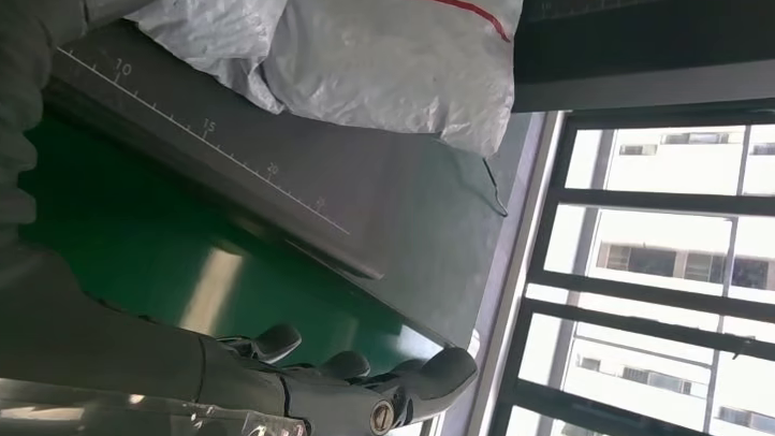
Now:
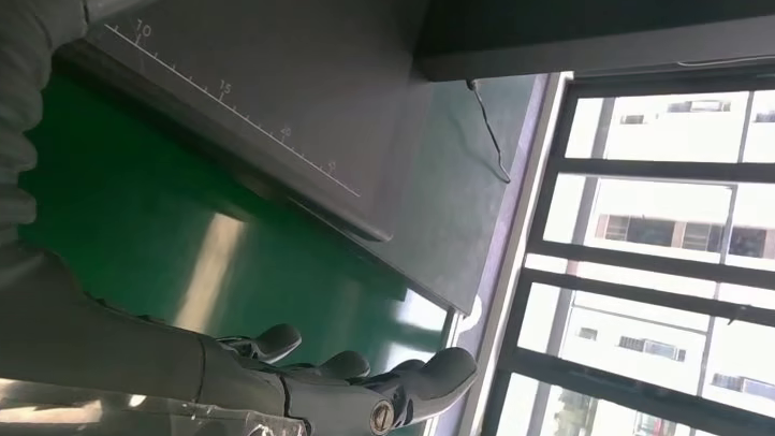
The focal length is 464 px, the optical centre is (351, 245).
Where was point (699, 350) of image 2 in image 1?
[704, 384]
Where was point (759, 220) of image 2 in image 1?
[761, 251]
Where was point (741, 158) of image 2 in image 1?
[740, 190]
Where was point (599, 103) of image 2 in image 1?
[598, 134]
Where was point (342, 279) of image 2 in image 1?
[334, 316]
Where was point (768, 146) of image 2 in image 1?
[767, 178]
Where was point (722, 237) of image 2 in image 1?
[724, 269]
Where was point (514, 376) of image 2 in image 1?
[515, 409]
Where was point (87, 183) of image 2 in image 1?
[65, 221]
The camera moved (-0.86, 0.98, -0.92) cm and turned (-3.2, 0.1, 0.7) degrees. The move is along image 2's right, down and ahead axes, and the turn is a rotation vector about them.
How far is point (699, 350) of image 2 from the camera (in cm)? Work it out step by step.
Same point in image 1: (704, 384)
Lens distortion: small
With the camera's turn undone = (704, 384) rotated by (3.2, -0.1, -0.7) degrees = (699, 352)
Parallax in y = 352 - 350 = 2 px, too small to triangulate
Depth by eye ~ 227.7 cm
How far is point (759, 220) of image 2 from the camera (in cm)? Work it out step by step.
Same point in image 1: (761, 251)
Lens distortion: small
With the camera's turn undone = (761, 251) rotated by (3.2, -0.1, -0.7) degrees = (760, 220)
Parallax in x = 760 - 759 = 1 px, too small to triangulate
Depth by eye ~ 236.1 cm
